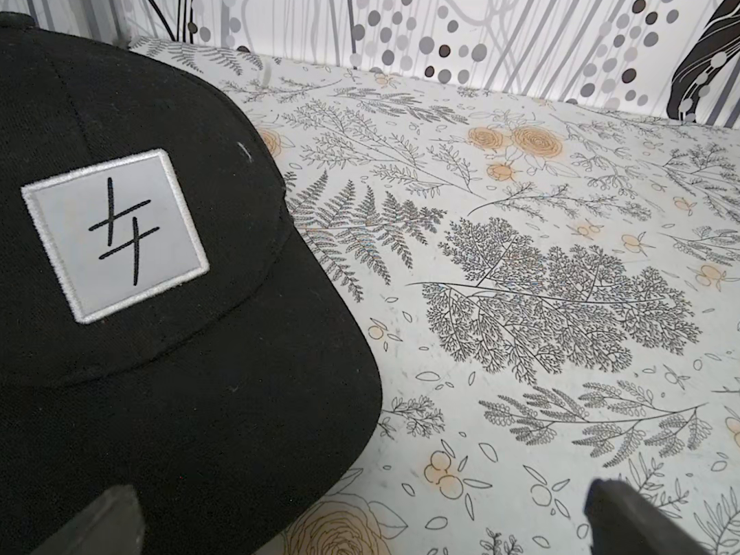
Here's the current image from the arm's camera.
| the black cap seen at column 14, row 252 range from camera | 155 millimetres |
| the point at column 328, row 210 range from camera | 281 millimetres |
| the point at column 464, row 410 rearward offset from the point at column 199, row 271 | 28 millimetres |
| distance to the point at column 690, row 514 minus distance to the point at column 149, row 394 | 27 millimetres |
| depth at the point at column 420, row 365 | 224 millimetres |
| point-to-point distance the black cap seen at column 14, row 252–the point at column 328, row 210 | 162 millimetres |
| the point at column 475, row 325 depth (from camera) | 243 millimetres |
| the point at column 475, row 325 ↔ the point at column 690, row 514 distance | 110 millimetres |
